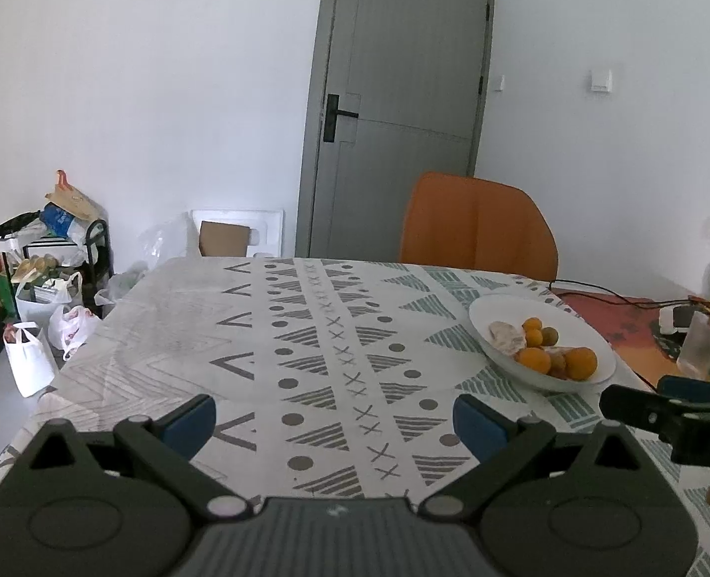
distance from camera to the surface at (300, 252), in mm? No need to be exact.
1811

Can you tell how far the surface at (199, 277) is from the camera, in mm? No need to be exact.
502

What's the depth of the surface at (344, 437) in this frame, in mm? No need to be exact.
273

